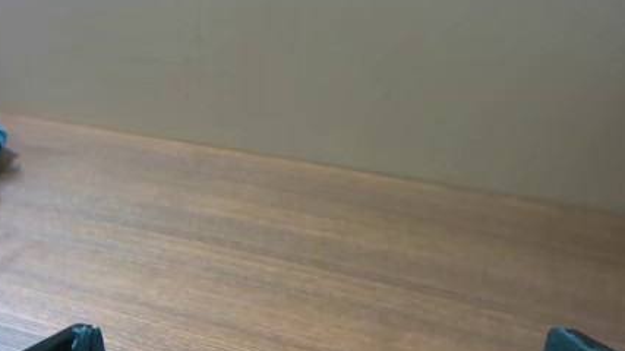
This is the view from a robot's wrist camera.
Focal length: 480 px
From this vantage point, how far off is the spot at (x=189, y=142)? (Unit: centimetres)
70.2
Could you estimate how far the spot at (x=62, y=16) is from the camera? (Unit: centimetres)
67.5
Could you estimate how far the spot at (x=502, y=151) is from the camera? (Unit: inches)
22.8
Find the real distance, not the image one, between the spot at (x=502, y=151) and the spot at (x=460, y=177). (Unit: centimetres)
6.2
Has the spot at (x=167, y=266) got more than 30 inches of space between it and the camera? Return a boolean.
false
